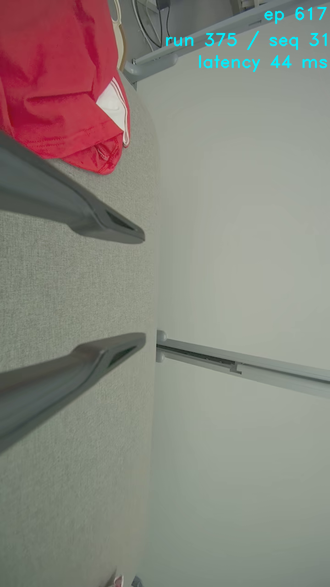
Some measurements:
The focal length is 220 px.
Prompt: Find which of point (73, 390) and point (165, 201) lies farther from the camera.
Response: point (165, 201)

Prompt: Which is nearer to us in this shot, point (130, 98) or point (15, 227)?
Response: point (15, 227)

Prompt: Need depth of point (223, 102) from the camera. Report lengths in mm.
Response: 671

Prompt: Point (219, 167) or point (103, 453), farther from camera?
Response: point (219, 167)

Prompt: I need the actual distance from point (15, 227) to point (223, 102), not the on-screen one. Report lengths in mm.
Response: 787

